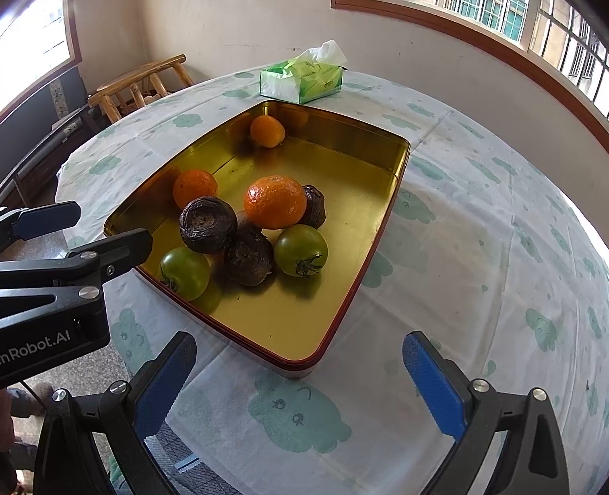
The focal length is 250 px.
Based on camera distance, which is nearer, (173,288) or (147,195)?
(173,288)

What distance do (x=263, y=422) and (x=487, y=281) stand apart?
0.721 ft

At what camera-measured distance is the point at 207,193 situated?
0.187m

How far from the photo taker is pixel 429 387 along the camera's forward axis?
0.075m

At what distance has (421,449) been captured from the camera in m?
0.106

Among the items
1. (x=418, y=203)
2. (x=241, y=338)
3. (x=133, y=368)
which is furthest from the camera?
(x=418, y=203)

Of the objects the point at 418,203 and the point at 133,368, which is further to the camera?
the point at 418,203

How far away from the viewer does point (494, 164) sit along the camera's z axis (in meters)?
0.326

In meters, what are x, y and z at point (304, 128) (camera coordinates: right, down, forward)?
(0.001, -0.139, 0.265)

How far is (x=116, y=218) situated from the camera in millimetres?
146

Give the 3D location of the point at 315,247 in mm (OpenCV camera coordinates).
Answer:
(7, 0, 157)

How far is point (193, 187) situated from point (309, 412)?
18.2 centimetres

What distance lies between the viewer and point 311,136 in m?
0.270

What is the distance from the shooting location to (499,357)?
0.142 meters

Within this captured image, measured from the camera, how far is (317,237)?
161 mm

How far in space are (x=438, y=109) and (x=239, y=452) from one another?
638 mm

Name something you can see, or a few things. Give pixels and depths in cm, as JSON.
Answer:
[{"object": "worktop", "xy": [482, 238], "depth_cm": 21.6}]

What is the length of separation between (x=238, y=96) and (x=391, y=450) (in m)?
0.517
